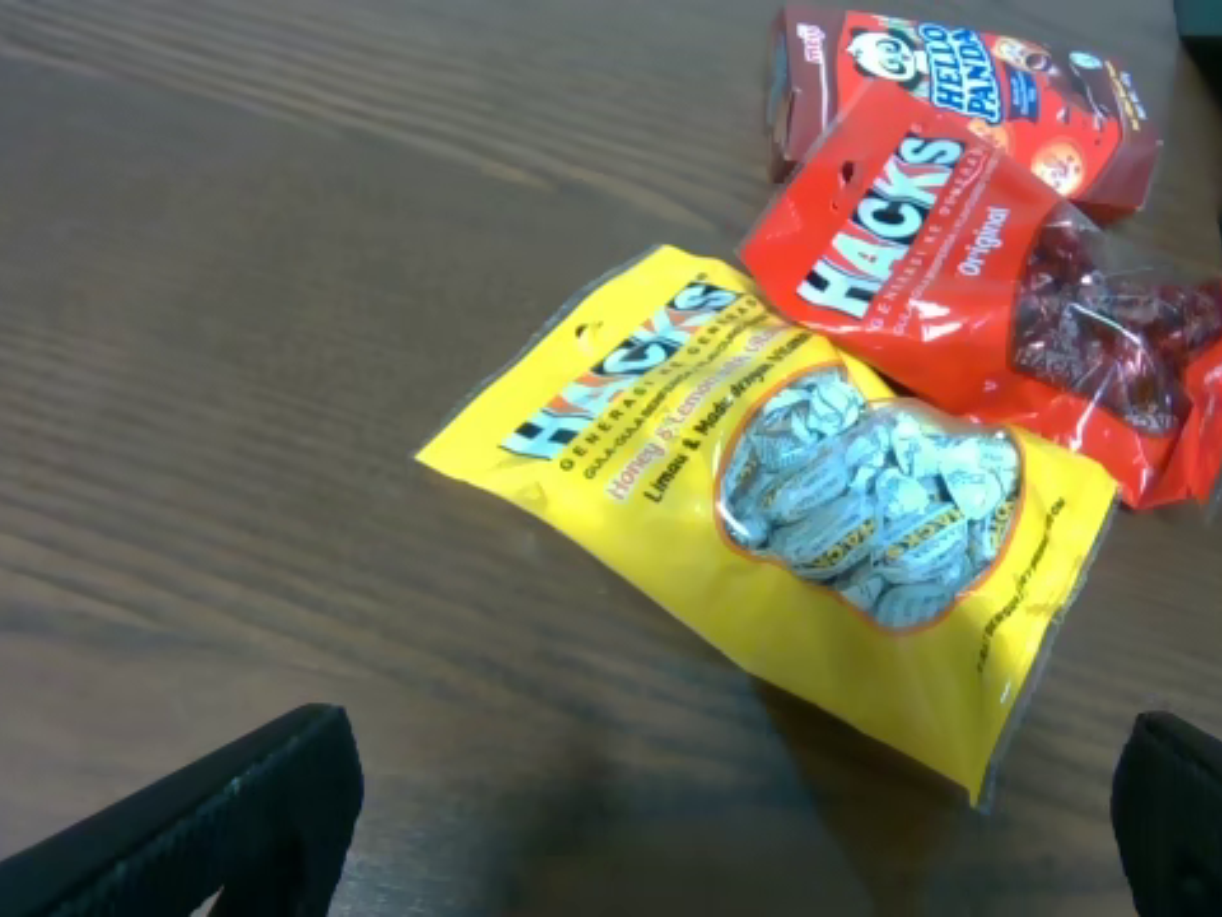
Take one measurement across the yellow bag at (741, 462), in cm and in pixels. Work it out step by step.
Actual span: about 16.0 cm
Edges: (536, 343), (1049, 641)
Span in the image = sqrt((1049 - 536)^2 + (641 - 343)^2) = 593 px
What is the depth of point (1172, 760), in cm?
8.4
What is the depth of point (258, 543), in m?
0.20
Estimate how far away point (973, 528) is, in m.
0.19
